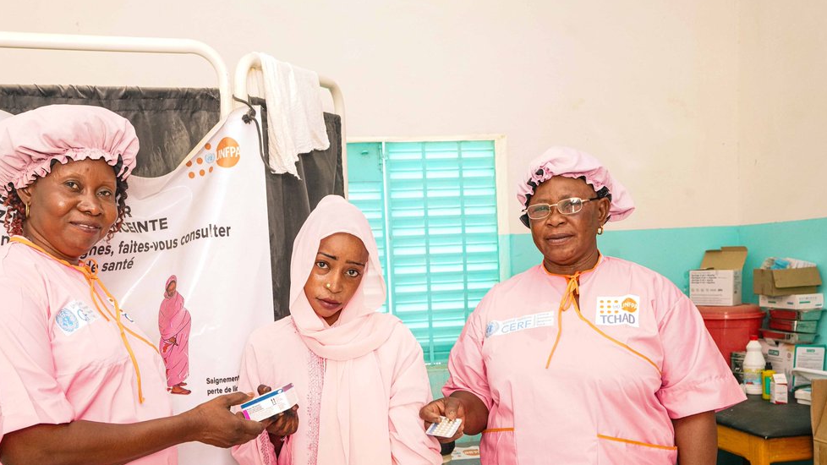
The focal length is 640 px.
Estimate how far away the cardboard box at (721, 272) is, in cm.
340.8
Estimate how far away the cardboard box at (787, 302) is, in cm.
303.1
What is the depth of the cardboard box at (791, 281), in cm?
304.3
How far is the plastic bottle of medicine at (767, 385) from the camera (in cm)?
302.1
